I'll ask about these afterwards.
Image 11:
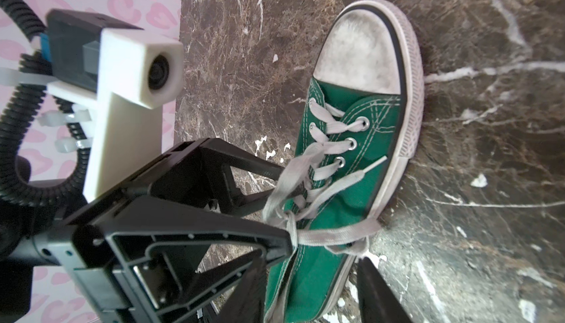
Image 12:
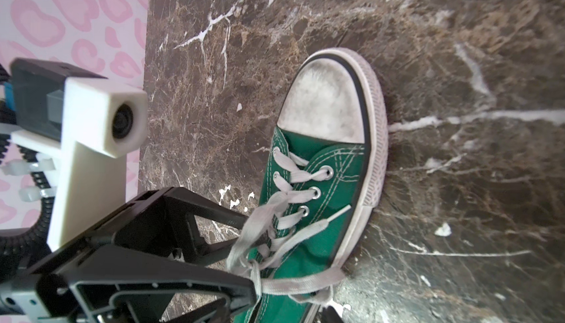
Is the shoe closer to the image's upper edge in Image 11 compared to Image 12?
yes
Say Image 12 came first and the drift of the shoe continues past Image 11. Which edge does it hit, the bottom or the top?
the top
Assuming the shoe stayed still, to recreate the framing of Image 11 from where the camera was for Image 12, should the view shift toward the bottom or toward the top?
toward the bottom
